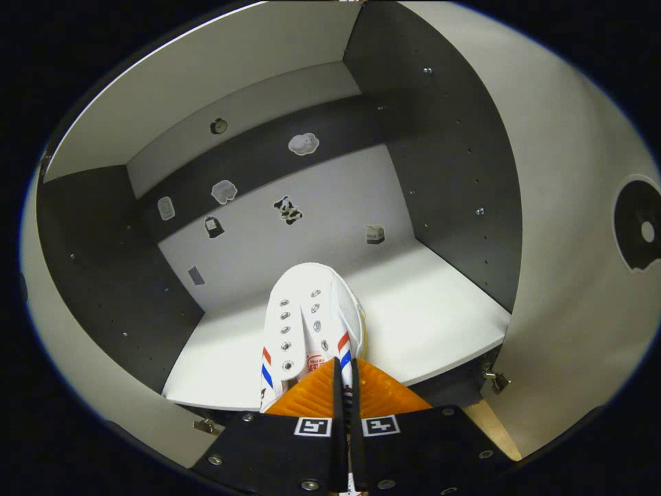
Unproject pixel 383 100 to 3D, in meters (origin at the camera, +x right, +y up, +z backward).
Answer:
(0.068, 0.226, -0.227)

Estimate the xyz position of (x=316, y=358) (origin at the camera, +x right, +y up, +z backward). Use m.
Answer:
(-0.011, -0.087, -0.136)

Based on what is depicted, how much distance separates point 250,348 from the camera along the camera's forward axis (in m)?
0.283

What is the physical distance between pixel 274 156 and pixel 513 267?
37.9 centimetres

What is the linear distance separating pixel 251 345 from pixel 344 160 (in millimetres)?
373

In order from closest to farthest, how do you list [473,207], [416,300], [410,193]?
[473,207]
[416,300]
[410,193]

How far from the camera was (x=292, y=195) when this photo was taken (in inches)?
14.71

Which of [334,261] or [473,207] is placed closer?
[473,207]

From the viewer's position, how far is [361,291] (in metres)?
0.328

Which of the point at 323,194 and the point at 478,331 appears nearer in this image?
the point at 478,331

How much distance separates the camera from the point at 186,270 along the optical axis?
403mm

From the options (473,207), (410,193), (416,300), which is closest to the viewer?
(473,207)

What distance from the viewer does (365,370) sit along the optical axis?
0.106 meters

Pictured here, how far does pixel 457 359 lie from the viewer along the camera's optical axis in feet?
0.523

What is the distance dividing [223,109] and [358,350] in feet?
1.486

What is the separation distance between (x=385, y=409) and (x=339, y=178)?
14.57 inches

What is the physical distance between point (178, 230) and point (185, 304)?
0.180 m

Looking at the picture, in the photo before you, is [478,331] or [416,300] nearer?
[478,331]

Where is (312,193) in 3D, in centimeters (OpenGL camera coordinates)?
(-3.1, 10.7, -37.6)

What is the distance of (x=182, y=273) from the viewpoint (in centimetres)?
40.5

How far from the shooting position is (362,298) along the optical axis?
0.311m

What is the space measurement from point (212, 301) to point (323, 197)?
0.356 m

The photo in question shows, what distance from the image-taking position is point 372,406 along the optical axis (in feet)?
0.235
